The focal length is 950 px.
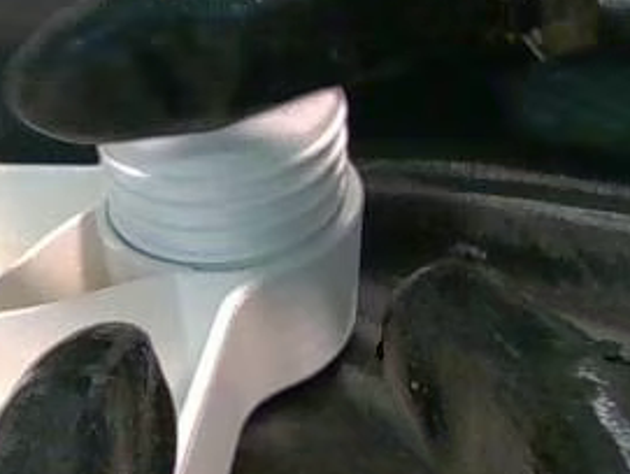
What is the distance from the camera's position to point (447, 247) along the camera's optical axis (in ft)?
0.708

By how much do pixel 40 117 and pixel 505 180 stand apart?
0.126 metres

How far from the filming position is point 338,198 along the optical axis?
0.180m

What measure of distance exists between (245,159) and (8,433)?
91mm

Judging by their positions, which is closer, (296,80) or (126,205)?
(296,80)

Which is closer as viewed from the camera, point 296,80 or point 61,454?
point 61,454

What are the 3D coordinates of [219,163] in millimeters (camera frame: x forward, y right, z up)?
(159, -16, 12)

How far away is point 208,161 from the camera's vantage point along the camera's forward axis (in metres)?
0.158

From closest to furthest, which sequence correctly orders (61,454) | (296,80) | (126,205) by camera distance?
1. (61,454)
2. (296,80)
3. (126,205)

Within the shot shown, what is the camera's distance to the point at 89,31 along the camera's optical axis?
0.130 metres

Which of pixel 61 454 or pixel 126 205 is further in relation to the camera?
pixel 126 205

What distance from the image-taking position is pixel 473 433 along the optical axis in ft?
0.268

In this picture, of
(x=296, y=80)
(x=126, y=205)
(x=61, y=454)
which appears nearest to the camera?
(x=61, y=454)

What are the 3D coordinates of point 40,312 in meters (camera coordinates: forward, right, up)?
(0.163, -0.048, -0.013)

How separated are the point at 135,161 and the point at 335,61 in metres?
0.046

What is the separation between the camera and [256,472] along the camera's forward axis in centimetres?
17.2

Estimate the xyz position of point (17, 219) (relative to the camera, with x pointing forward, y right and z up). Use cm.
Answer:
(18.7, -6.1, 0.4)

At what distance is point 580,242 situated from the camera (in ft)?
0.710

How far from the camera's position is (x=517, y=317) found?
0.280 feet

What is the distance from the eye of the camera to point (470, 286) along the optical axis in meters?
0.095

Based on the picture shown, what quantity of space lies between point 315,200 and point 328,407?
0.136ft

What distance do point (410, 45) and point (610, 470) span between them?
8.2 centimetres
